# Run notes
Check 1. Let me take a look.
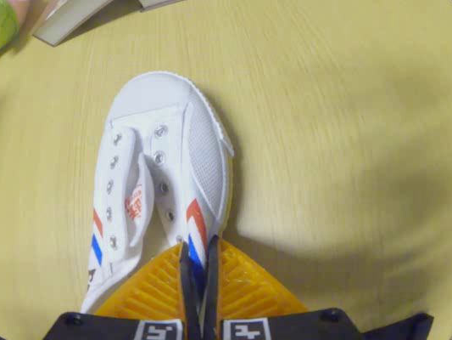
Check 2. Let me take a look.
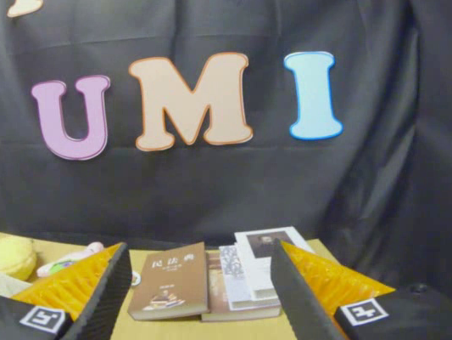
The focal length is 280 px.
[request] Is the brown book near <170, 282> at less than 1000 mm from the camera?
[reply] Yes
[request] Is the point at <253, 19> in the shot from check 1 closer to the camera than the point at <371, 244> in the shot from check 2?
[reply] Yes
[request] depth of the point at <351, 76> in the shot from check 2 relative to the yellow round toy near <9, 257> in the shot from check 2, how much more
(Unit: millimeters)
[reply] 288 mm
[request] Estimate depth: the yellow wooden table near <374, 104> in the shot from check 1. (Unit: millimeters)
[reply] 184 mm
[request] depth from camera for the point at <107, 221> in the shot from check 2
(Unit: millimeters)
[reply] 908 mm
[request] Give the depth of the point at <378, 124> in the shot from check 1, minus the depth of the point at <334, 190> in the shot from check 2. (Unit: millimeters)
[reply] -703 mm
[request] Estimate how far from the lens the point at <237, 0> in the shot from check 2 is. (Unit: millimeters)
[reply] 741 mm
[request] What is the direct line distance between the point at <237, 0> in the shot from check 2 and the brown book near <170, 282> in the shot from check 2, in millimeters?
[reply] 946 mm
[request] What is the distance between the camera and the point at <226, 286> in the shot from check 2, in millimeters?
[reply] 561 mm
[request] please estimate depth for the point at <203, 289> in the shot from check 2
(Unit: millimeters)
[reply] 533 mm
